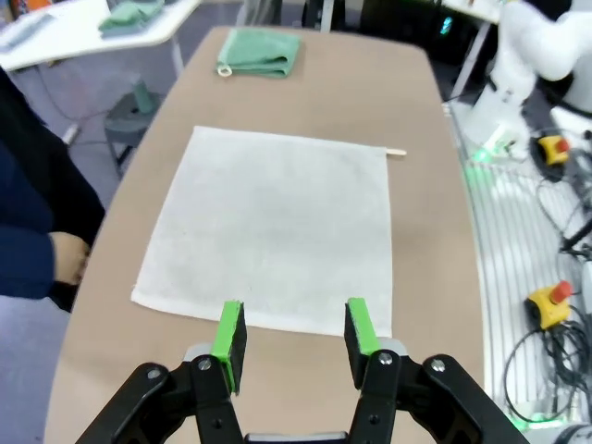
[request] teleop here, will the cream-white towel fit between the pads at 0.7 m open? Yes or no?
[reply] yes
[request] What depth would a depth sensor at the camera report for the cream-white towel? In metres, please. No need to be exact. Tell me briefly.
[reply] 0.50 m or so.
